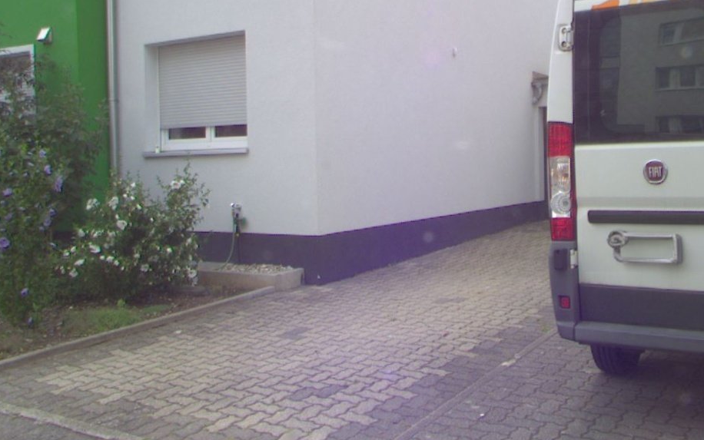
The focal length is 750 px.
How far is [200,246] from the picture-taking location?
779 centimetres

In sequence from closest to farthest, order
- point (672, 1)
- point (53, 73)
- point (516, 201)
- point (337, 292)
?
point (672, 1) < point (337, 292) < point (53, 73) < point (516, 201)

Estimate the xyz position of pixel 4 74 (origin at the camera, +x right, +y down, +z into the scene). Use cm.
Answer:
(-388, -159, 867)

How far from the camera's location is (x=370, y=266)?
8908 mm

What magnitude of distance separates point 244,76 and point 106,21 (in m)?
2.12

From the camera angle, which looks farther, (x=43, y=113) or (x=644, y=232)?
(x=43, y=113)

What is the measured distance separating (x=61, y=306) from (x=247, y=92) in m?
2.92

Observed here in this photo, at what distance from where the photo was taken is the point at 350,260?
860cm

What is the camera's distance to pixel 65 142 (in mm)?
8495

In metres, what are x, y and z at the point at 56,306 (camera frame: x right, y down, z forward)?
(-2.80, 0.78, 7.46)

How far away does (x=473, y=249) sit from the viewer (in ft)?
34.3

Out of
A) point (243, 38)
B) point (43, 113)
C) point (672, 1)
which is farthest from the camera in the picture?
point (243, 38)

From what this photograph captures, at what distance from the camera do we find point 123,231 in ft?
23.6

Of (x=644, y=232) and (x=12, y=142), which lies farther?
(x=12, y=142)

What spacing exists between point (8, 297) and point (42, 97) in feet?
8.01

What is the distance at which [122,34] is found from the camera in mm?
9634

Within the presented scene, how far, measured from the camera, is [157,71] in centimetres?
961

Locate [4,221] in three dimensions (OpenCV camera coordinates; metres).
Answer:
(-2.80, 0.00, 6.34)

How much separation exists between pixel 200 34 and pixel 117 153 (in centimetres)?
192

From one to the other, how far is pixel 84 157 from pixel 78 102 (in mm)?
1782

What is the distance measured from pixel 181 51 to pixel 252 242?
2.57 m

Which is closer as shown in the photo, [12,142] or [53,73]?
[12,142]

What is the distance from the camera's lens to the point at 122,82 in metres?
9.68
